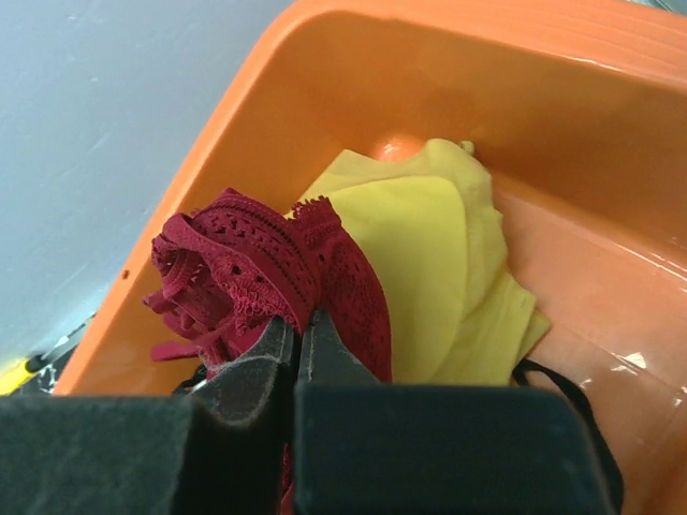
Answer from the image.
Operator: Estimate depth: point (x=161, y=254). Tell me briefly.
Robot: I'd say 148 mm.
Operator: What's the distance to point (x=31, y=58) from the camera position? Tell me briefly.
Robot: Maybe 249 mm.
Operator: Between point (x=87, y=50) and point (x=326, y=346), which is at greater depth? Tell me briefly.
Robot: Point (x=87, y=50) sits farther back.
Operator: How far does point (x=659, y=69) lie from the point of view of this shot? Tell me briefly.
Robot: 144 mm, roughly.
Operator: Give me the range from the camera to point (x=380, y=75). Tell me briefly.
Robot: 248 mm, roughly.
Operator: How far back from the lens is point (x=117, y=480)? Tell me briefly.
Robot: 29 mm, roughly.
